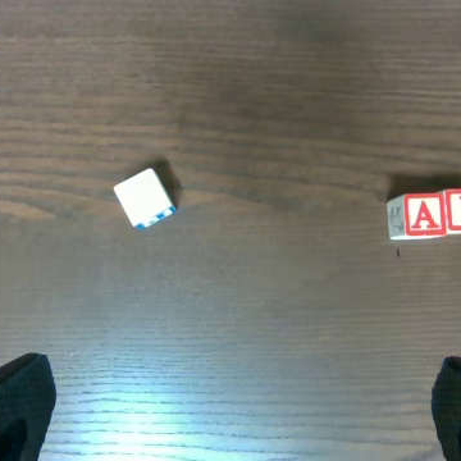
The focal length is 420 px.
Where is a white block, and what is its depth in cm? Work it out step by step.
Location: (418, 219)
Edge pixels: (388, 216), (444, 216)
Size in pixels = 444 − 388 = 56 px
Actual size ≈ 3.8 cm
Distance from the camera = focal length × actual size / size in pixels = 420 × 3.8 / 56 = 28.5 cm
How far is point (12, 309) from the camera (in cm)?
29.9
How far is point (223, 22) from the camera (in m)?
0.327
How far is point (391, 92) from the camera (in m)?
0.328
